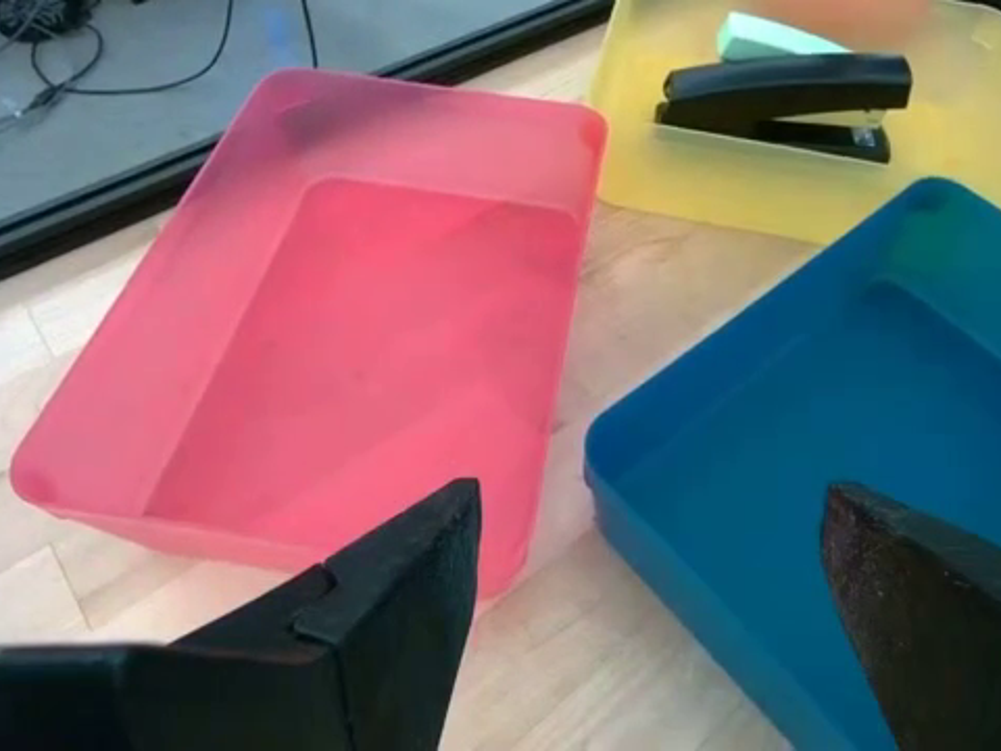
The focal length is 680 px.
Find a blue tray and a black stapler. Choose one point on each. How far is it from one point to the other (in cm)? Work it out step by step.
Blue tray: at (945, 372), depth ≈ 36.3 cm
Black stapler: at (741, 101), depth ≈ 41.4 cm
Difference across the image ≈ 19.5 cm
Depth difference = 41.4 - 36.3 = 5.1 cm
Distance = √(difference across the image² + depth difference²) = √(19.5² + 5.1²) = 20.2 cm
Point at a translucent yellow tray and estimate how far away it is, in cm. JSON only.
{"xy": [710, 178], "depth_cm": 38.0}
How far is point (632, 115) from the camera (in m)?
0.464
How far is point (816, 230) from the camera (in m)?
0.400
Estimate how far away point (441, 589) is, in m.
0.085
